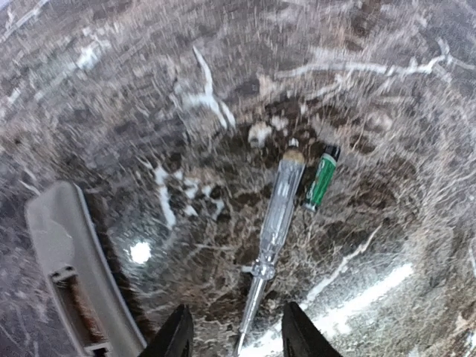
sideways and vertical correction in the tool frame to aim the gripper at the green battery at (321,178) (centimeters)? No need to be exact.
right 5cm and up 3cm

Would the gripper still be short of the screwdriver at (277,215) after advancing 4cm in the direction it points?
yes

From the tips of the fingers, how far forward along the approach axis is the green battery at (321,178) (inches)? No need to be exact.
roughly 3in

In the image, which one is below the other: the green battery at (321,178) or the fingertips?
the fingertips

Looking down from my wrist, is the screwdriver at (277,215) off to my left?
no

